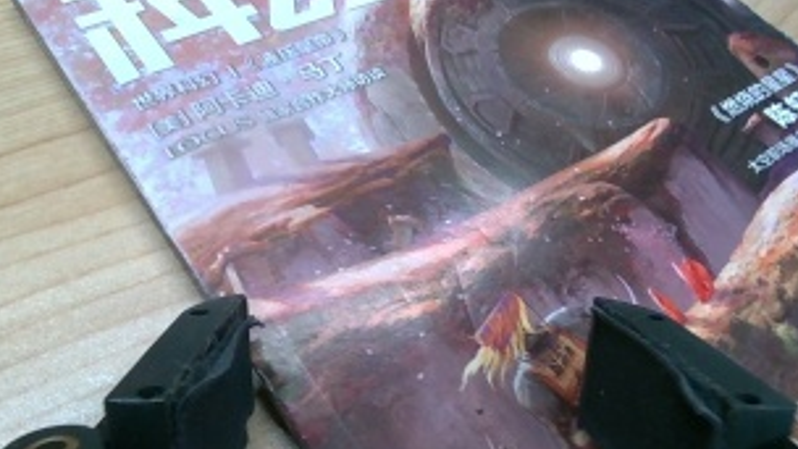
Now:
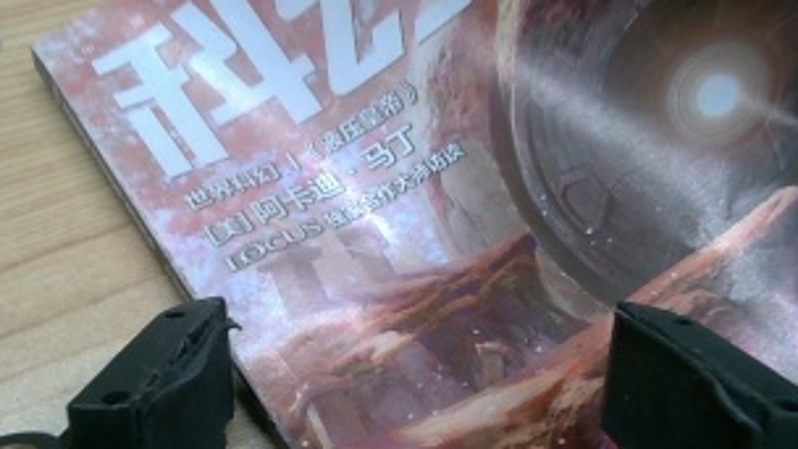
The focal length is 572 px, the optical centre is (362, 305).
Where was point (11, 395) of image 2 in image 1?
out of view
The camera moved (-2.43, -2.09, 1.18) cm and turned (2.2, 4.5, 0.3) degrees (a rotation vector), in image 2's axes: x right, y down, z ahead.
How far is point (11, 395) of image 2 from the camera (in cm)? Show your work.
Same point in image 1: out of view, so can't triangulate
Depth ~ 9.9 cm
